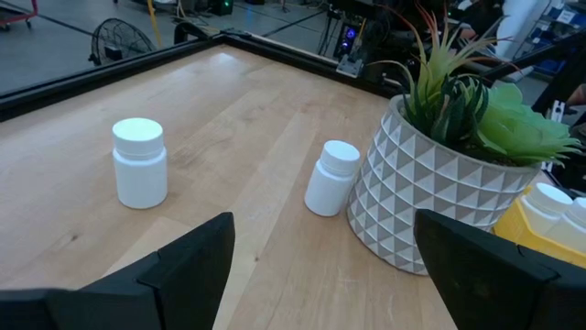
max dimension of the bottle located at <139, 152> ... 77 millimeters.
